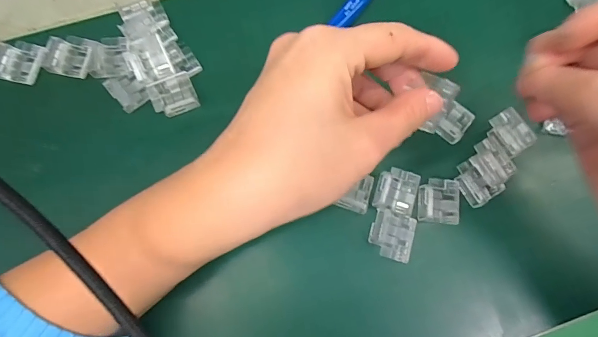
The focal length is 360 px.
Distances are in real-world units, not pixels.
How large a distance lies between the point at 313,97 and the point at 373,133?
3.0 centimetres

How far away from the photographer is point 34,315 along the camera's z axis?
0.458 feet

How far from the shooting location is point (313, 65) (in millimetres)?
141

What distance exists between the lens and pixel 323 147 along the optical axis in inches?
5.79

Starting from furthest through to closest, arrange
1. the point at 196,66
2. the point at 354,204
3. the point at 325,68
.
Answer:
the point at 196,66, the point at 354,204, the point at 325,68

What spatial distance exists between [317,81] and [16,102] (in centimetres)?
21.7

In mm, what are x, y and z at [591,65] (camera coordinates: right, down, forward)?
(140, -49, 173)

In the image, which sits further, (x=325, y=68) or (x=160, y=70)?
(x=160, y=70)

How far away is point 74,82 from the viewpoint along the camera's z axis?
0.25 meters

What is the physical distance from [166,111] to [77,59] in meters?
0.08

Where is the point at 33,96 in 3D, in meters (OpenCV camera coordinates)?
(-0.179, -0.049, 0.245)

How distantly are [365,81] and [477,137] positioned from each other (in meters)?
0.10

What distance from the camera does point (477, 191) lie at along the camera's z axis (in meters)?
0.23

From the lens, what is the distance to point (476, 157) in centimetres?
24.0

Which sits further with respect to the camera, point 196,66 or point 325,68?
point 196,66

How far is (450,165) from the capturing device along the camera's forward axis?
24.6cm

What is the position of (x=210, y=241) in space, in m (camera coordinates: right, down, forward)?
(-0.036, 0.030, 0.148)

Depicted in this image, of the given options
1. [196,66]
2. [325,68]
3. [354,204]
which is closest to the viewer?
[325,68]

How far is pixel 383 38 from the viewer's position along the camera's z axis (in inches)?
5.97

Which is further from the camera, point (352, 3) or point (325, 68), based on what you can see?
point (352, 3)

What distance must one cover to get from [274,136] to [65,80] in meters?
0.19

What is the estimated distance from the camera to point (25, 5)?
0.26 meters

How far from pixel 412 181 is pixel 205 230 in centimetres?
14.4
